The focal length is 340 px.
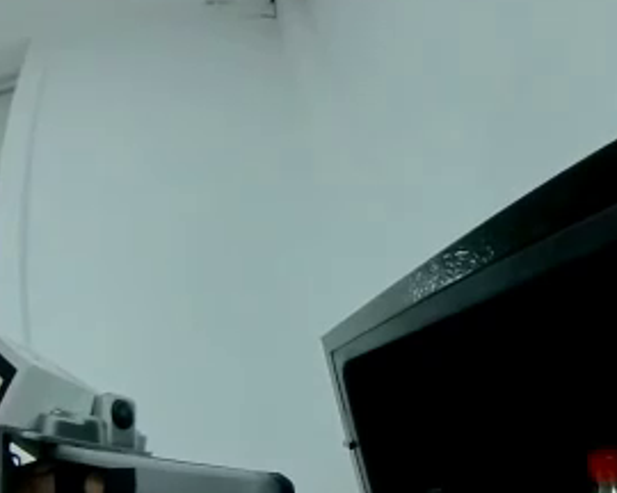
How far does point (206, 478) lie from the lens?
0.12m

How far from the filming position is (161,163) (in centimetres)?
90.1

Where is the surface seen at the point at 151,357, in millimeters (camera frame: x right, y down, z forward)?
(-322, 203, 667)

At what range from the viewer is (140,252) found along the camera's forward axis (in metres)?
0.77

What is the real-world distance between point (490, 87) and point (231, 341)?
695 mm

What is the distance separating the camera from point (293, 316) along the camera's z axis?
779mm

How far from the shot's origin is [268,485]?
120 millimetres

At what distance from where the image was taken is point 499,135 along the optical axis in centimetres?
55.6

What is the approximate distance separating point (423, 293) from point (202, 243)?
0.70 metres

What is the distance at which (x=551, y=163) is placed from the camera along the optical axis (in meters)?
0.46

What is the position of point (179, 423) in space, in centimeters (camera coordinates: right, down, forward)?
(-26.6, 32.3, 61.1)

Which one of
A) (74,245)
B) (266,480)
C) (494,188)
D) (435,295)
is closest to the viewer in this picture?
(266,480)

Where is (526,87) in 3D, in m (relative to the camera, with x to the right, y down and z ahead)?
(0.332, -0.284, 0.510)

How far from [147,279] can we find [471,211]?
2.158ft

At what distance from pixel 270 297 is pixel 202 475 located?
0.68m

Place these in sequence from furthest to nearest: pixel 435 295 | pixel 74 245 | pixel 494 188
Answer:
pixel 74 245
pixel 494 188
pixel 435 295

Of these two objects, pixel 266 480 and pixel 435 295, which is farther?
pixel 435 295

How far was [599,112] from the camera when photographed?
392 millimetres

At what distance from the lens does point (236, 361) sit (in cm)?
69.9

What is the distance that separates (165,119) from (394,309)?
0.96 metres

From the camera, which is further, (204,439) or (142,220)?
(142,220)

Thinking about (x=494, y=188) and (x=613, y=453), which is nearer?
(x=613, y=453)

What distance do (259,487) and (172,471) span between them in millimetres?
35
